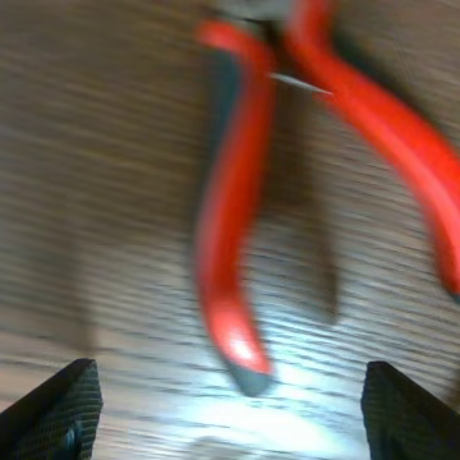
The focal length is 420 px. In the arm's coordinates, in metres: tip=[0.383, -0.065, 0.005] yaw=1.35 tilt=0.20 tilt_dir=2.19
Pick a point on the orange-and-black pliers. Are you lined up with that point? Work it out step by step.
Orange-and-black pliers: at (392, 128)
Going straight down, the gripper lands at: (223, 369)
Gap right in the picture ~ 0.037 m
Gap up in the picture ~ 0.056 m
Picture right, in the arm's axes = (cos(yaw), sin(yaw)) = (cos(1.35), sin(1.35)) = (0.219, 0.976)
Picture up, in the arm's axes = (-sin(yaw), cos(yaw)) = (-0.976, 0.219)
Move = gap right * picture right + gap up * picture up = 0.037 * (0.219, 0.976) + 0.056 * (-0.976, 0.219) = (-0.047, 0.048) m
New position = tip + move = (0.383, -0.065) + (-0.047, 0.048) = (0.336, -0.017) m
Distance to move = sqrt((-0.047)**2 + 0.048**2) = 0.067 m
Lined up (within 0.02 m)? 0.067 >= 0.02, so no
